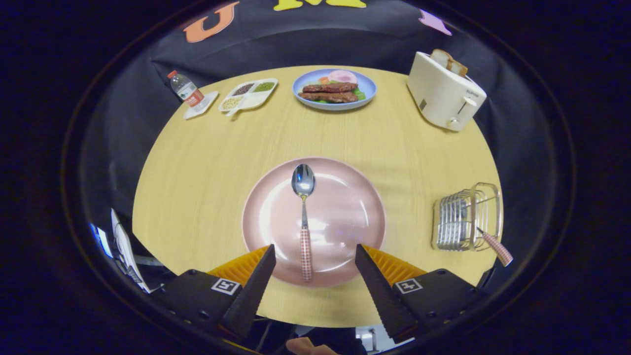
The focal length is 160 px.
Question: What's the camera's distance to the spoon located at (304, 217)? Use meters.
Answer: 0.223 m

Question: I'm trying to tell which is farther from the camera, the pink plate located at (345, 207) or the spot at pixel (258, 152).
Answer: the spot at pixel (258, 152)

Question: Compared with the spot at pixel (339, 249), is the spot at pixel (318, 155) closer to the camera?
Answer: no

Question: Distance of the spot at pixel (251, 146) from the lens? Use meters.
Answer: 0.287 m

